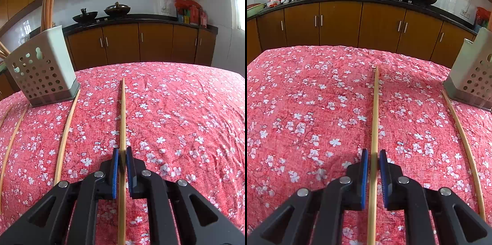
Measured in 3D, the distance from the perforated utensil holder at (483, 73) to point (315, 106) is 262 mm.
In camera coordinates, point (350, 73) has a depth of 215 mm.
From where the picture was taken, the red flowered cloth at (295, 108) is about 154 mm away.
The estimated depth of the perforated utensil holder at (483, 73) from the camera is 157 mm.
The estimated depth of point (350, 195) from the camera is 69 mm.
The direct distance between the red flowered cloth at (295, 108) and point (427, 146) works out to 164 mm.
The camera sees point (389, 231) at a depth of 87 mm.
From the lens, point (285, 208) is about 50 mm away.
